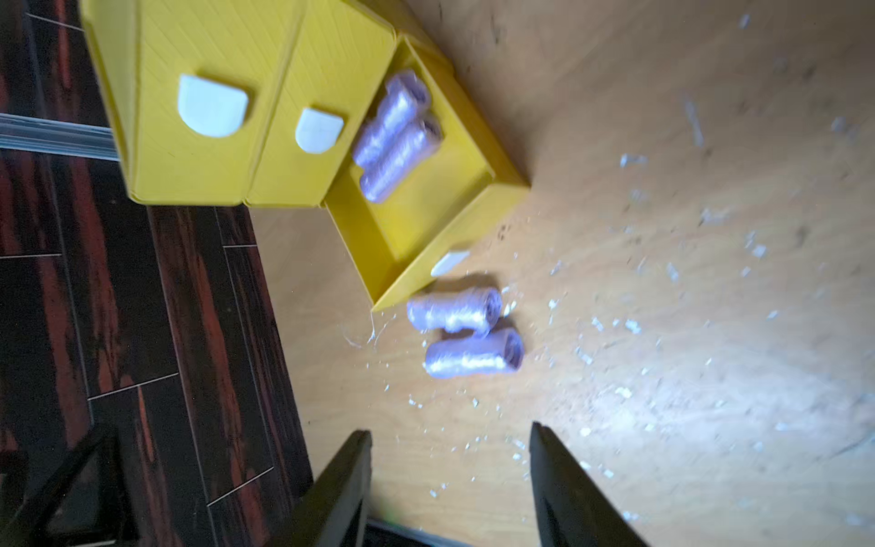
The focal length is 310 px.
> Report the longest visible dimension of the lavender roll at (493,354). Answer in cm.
10.3 centimetres.
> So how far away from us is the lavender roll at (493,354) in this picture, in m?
0.270 metres.
